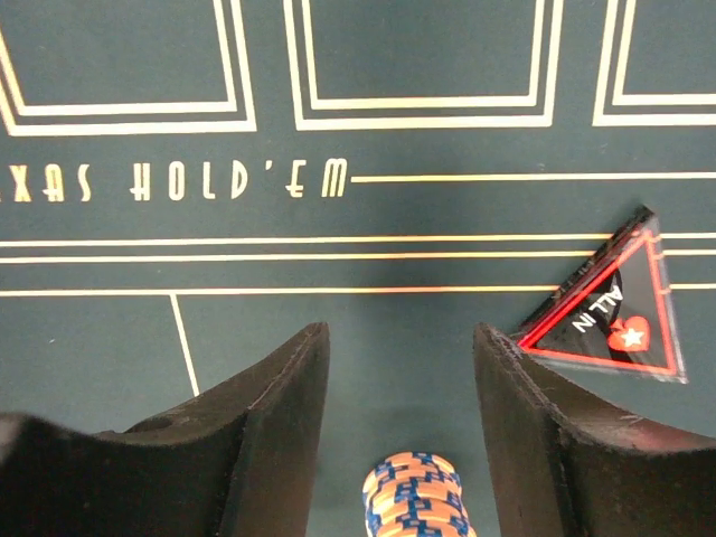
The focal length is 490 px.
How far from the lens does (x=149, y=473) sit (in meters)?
0.050

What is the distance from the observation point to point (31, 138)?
16.4cm

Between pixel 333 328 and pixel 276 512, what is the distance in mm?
91

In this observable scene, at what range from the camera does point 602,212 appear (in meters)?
0.154

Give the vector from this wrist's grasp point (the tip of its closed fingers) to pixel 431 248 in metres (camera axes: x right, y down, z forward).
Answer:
(0.013, -0.035, 0.018)

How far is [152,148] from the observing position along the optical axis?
16.1 cm

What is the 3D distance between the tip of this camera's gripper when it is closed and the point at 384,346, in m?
0.035

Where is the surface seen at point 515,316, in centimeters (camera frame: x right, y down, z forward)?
(5.7, 1.7, 17.2)

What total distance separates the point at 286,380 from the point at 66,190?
4.65 inches

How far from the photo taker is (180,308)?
0.605 ft

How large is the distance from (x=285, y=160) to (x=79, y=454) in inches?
4.91

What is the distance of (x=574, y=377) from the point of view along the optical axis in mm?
180

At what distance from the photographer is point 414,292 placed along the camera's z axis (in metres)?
0.172

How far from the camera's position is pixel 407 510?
0.575 feet

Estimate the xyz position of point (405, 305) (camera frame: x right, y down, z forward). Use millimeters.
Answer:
(17, 14, 175)

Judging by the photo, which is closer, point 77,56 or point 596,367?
point 77,56

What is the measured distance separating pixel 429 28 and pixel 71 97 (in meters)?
0.111

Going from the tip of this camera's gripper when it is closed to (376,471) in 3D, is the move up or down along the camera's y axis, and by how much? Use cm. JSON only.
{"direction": "down", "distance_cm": 5.7}

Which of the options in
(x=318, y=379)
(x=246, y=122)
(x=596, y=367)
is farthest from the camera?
(x=596, y=367)

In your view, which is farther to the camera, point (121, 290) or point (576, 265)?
point (121, 290)

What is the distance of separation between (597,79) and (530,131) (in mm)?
24

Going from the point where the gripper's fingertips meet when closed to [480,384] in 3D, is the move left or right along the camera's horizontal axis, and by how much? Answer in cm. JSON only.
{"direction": "right", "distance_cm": 2.4}

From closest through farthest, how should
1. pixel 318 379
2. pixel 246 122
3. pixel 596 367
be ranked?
pixel 318 379 → pixel 246 122 → pixel 596 367

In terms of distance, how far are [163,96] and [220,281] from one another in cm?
6.3

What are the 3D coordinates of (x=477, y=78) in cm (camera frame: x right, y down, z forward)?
(3.6, -5.6, 14.2)

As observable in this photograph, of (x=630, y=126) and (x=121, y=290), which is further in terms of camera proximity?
(x=121, y=290)

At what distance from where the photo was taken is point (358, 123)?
5.95 inches
